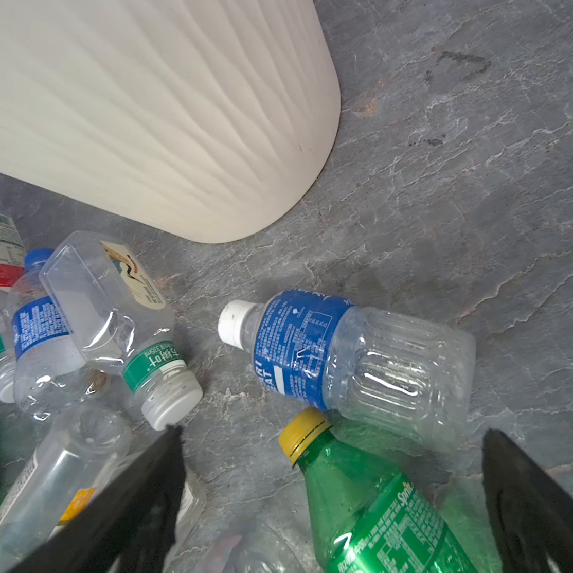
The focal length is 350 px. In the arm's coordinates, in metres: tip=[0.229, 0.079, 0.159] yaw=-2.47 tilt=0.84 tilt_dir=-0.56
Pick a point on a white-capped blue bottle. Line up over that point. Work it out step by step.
White-capped blue bottle: pixel (379, 365)
Where the gripper would land: (391, 414)
Gap right in the picture: about -0.004 m
Gap up in the picture: about 0.022 m
Picture right, in the arm's axes = (cos(yaw), sin(yaw)) = (cos(-2.47), sin(-2.47)) = (-0.783, -0.622)
Picture up, in the arm's axes = (-sin(yaw), cos(yaw)) = (0.622, -0.783)
Move = gap right * picture right + gap up * picture up = -0.004 * (-0.783, -0.622) + 0.022 * (0.622, -0.783) = (0.017, -0.015) m
New position = tip + move = (0.229, 0.079) + (0.017, -0.015) = (0.246, 0.064) m
Distance to move = sqrt(0.017^2 + (-0.015)^2) = 0.023 m
Lined up before the move (within 0.02 m)? 0.023 >= 0.02, so no
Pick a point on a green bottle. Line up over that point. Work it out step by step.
Green bottle: pixel (379, 531)
Where the gripper would land: (391, 414)
Gap right in the picture: about -0.009 m
Gap up in the picture: about -0.048 m
Picture right, in the arm's axes = (cos(yaw), sin(yaw)) = (cos(-2.47), sin(-2.47)) = (-0.783, -0.622)
Picture up, in the arm's axes = (-sin(yaw), cos(yaw)) = (0.622, -0.783)
Move = gap right * picture right + gap up * picture up = -0.009 * (-0.783, -0.622) + (-0.048) * (0.622, -0.783) = (-0.023, 0.043) m
New position = tip + move = (0.229, 0.079) + (-0.023, 0.043) = (0.206, 0.122) m
Distance to move = sqrt((-0.023)^2 + 0.043^2) = 0.049 m
Lined up before the move (within 0.02 m)? 0.049 >= 0.02, so no
